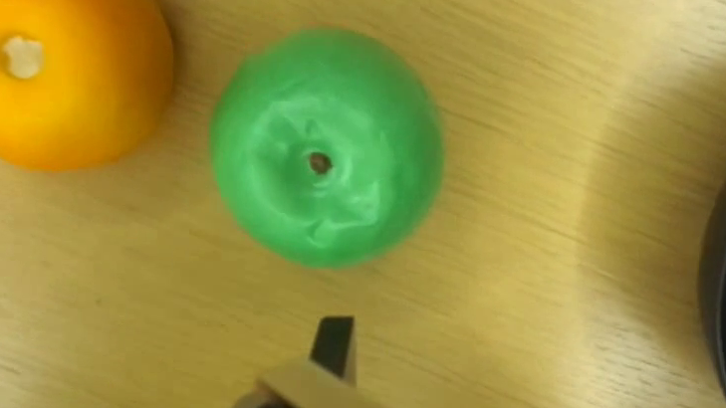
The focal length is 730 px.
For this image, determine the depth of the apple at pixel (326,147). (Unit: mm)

220

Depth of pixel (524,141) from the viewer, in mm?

284

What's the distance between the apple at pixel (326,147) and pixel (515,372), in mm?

143

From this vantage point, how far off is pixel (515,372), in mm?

303

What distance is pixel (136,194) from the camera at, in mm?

304

